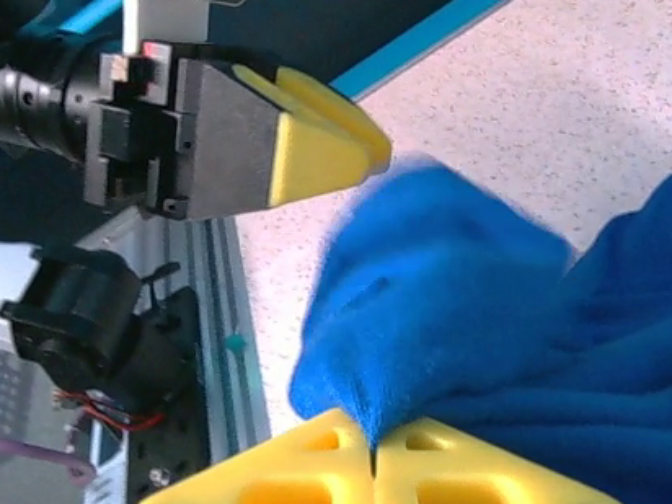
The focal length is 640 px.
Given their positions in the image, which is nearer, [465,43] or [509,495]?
[509,495]

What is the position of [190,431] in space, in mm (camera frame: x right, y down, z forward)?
(-108, 133, 490)

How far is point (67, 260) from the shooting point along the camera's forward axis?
45.6 cm

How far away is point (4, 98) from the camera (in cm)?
25.5

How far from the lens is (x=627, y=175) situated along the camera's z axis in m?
0.429

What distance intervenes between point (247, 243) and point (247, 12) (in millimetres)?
259

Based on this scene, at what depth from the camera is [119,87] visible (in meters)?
0.230

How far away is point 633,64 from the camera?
1.600ft

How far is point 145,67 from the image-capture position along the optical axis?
0.763 feet

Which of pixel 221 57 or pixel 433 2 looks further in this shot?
pixel 433 2

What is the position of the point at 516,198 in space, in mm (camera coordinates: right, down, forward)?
(135, -40, 470)

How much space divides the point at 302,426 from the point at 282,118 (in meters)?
0.146

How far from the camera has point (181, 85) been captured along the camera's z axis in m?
0.226

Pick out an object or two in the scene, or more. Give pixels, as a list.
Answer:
- blue cloth (429, 297)

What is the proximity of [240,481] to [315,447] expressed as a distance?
0.012 metres

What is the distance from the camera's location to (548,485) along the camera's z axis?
0.069 metres

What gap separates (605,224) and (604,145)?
0.246 feet
